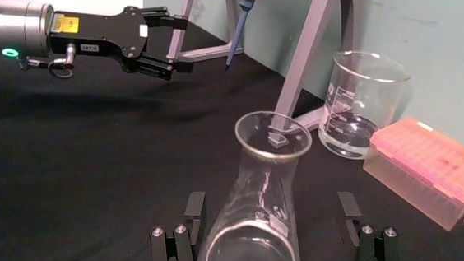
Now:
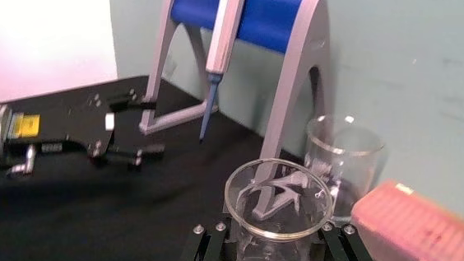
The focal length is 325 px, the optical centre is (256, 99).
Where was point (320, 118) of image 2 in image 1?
[347, 52]
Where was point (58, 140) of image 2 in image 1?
[96, 40]
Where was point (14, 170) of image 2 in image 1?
[56, 61]
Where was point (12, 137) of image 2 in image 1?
[54, 32]
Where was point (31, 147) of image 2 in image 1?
[71, 45]
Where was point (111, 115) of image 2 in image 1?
[145, 26]
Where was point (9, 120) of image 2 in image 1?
[52, 17]
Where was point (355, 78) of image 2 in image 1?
[387, 15]
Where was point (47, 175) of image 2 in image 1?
[80, 89]
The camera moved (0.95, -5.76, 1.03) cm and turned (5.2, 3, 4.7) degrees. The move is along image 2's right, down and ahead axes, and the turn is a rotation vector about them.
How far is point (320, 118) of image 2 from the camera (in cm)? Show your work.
Match in image 1: (347, 52)
Lens distortion: small
With the camera's turn undone = (347, 52) rotated by (-5.2, -3, -4.7) degrees = (325, 76)
Parallax in y = 76 − 118 = -42 px
Pixels from centre = 76 − 99 = -23 px
Depth = (focal length × move down − pixels from centre × move ahead) ÷ parallax = (325 × (-5.76) − (-23) × 1.03) ÷ (-42) = (-1872 − (-23.69)) ÷ (-42) = -1848.31 ÷ (-42) = 44.0 cm
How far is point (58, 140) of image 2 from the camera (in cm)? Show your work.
Match in image 1: (96, 40)
Lens distortion: small
With the camera's turn undone = (96, 40) rotated by (-5.2, -3, -4.7) degrees = (73, 83)
Parallax in y = 83 − 140 = -57 px
Pixels from centre = 83 − 99 = -16 px
Depth = (focal length × move down − pixels from centre × move ahead) ÷ parallax = (325 × (-5.76) − (-16) × 1.03) ÷ (-57) = (-1872 − (-16.48)) ÷ (-57) = -1855.52 ÷ (-57) = 32.6 cm
